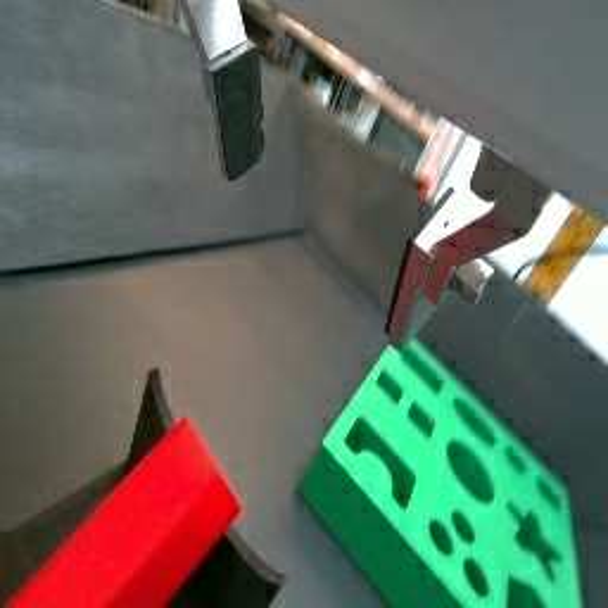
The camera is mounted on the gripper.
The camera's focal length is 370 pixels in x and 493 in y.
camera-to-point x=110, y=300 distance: 34.9 cm
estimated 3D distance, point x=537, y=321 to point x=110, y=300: 51.6 cm
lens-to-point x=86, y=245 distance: 35.7 cm
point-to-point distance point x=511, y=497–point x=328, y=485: 20.1 cm
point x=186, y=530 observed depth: 16.9 cm
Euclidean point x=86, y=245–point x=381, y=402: 30.8 cm
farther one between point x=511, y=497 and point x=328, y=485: point x=511, y=497
